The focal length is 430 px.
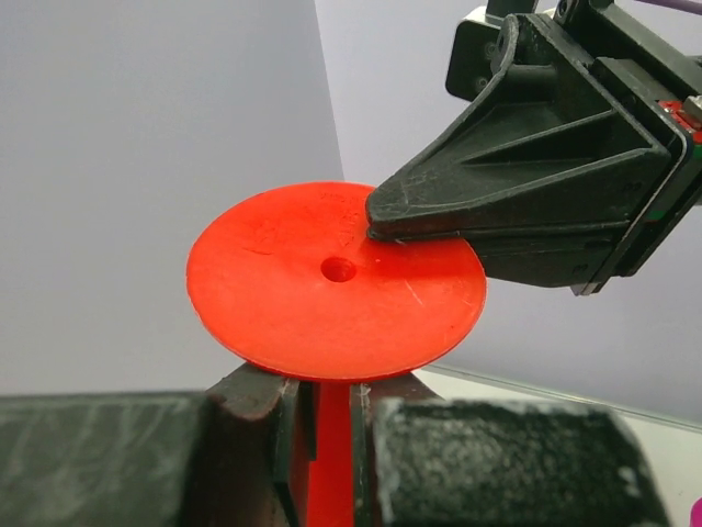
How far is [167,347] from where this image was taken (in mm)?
588

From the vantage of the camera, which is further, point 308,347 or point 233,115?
point 233,115

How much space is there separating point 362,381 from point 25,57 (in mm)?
530

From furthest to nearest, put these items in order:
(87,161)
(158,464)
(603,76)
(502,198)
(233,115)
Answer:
1. (233,115)
2. (87,161)
3. (603,76)
4. (502,198)
5. (158,464)

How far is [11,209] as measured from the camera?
16.82 inches

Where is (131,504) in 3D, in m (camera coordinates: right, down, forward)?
(-0.015, 0.016, 0.029)

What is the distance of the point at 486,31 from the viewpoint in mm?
208

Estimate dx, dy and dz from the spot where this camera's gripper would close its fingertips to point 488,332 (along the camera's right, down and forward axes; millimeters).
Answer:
(261, 108, 680)

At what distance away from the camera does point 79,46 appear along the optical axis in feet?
1.520

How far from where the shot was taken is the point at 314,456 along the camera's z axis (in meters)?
0.093

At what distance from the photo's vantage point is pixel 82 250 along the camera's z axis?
48.6 centimetres

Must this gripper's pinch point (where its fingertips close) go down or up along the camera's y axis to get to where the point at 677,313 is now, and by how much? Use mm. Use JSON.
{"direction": "down", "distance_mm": 53}

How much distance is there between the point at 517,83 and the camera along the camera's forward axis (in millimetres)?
147

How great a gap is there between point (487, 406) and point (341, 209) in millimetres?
96

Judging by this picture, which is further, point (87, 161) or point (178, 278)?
point (178, 278)

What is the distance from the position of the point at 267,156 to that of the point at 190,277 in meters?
0.636

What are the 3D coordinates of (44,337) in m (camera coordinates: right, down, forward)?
(-0.340, 0.076, 0.463)

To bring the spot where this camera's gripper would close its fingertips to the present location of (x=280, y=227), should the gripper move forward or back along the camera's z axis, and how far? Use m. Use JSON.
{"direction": "back", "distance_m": 0.033}

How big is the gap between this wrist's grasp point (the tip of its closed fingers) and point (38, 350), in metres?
0.466

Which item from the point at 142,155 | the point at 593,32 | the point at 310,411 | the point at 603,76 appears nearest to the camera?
the point at 310,411

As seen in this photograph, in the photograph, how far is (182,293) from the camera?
59.9 cm

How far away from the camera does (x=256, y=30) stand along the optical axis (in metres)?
0.656

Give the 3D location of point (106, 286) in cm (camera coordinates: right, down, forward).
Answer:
(-30.0, 2.2, 51.2)

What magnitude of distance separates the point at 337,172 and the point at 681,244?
582mm

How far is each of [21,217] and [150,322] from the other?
0.192 m

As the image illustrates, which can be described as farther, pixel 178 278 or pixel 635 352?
pixel 635 352

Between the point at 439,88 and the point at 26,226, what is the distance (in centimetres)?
60.4
